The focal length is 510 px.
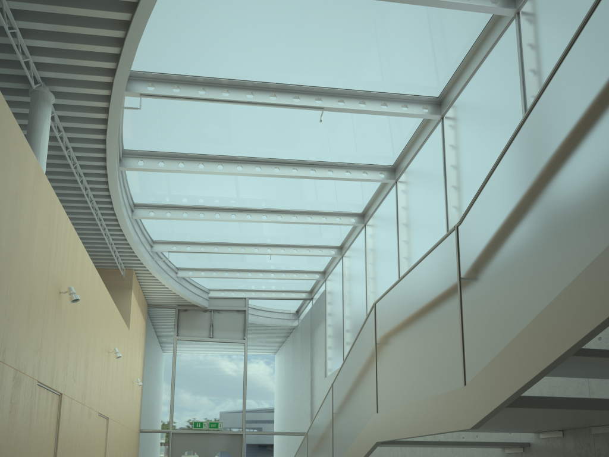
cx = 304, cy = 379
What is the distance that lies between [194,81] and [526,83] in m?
3.86

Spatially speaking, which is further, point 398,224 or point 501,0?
point 398,224

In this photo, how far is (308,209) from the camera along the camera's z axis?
32.6ft

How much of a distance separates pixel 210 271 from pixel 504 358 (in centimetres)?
1132

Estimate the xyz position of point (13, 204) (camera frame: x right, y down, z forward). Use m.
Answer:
(-2.50, -1.51, 4.35)

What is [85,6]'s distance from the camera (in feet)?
15.1

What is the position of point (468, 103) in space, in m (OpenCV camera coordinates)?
(2.03, -3.41, 6.23)

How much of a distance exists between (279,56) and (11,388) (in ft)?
15.6

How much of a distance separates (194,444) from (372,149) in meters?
9.00

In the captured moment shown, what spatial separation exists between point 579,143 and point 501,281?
71 cm

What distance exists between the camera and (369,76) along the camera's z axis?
638 cm

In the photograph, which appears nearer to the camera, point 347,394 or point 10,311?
point 10,311

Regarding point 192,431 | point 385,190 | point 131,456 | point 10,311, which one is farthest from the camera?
point 192,431

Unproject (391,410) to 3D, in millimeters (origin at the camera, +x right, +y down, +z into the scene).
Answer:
(688, 247, 4016)

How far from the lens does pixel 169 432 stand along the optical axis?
45.1 ft

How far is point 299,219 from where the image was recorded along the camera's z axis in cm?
999

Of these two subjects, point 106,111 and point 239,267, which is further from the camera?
point 239,267

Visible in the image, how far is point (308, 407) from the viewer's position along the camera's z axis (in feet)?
48.0

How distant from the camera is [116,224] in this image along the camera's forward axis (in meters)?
9.14

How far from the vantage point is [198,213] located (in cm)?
960

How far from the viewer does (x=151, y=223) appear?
1015 centimetres

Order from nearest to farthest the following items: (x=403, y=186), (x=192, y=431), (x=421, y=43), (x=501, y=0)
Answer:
(x=501, y=0) < (x=421, y=43) < (x=403, y=186) < (x=192, y=431)

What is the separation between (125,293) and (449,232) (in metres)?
9.46
